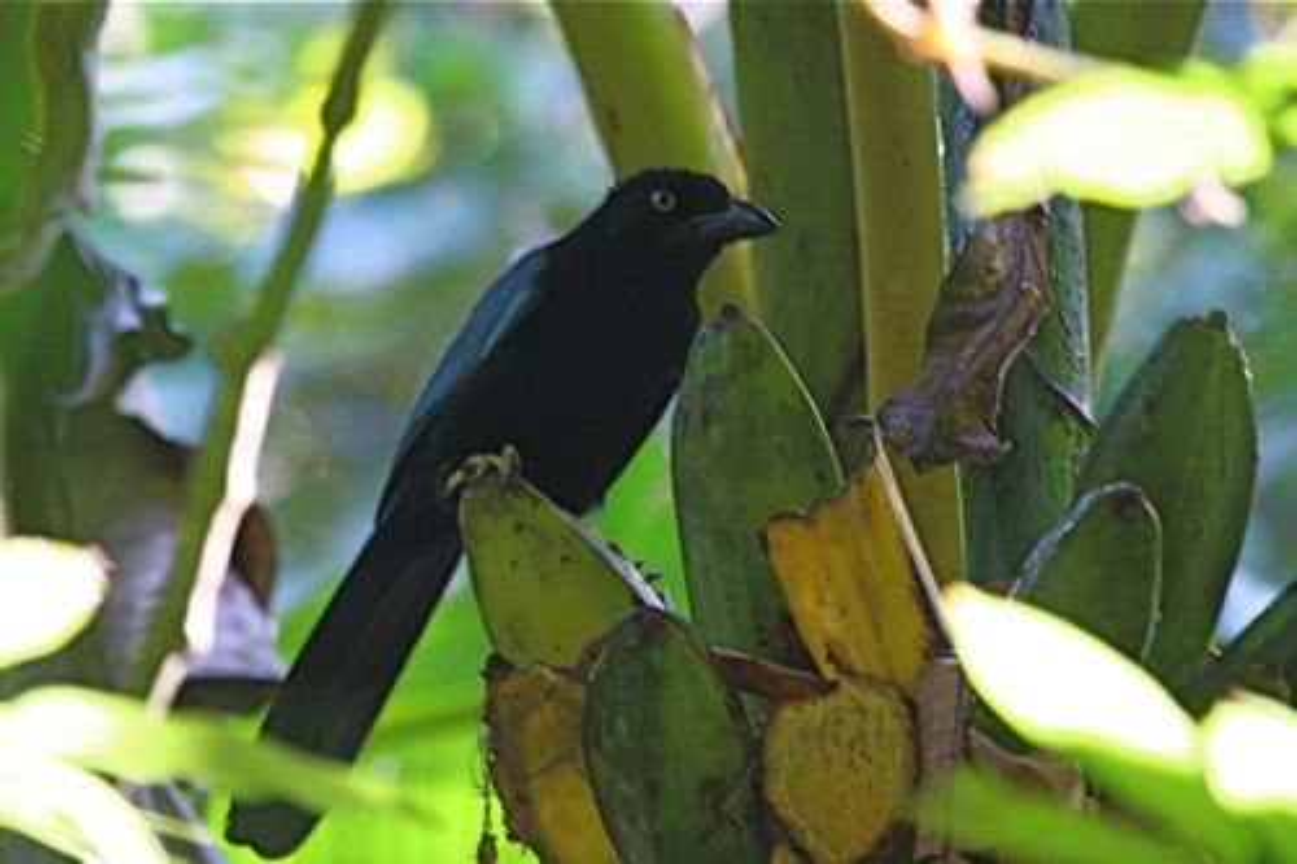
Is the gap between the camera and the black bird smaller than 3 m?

yes

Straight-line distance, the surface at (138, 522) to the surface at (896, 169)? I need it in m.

0.4 m

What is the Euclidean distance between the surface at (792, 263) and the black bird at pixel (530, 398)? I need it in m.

0.5 m

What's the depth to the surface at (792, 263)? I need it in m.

1.0 m

